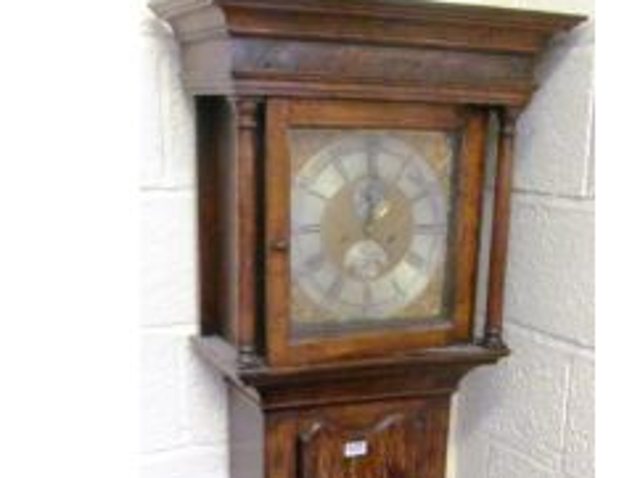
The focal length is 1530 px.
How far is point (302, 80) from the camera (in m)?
2.139
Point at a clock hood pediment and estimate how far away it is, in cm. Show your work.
Pixel: (358, 43)
Edge pixels: (152, 6), (569, 27)
Size in the image = sqrt((569 - 152)**2 + (27 - 6)**2) = 418 px
True size ~ 58.5 cm
Distance from the camera = focal length * true size / size in the image = 1530 * 58.5 / 418 = 214.1 cm
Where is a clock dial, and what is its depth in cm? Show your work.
Pixel: (368, 228)
Edge pixels: (355, 326), (382, 130)
Size in the image = sqrt((382 - 355)**2 + (326 - 130)**2) = 198 px
True size ~ 29.4 cm
Distance from the camera = focal length * true size / size in the image = 1530 * 29.4 / 198 = 227.2 cm
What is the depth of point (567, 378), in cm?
246.4
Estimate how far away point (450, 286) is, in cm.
237.3
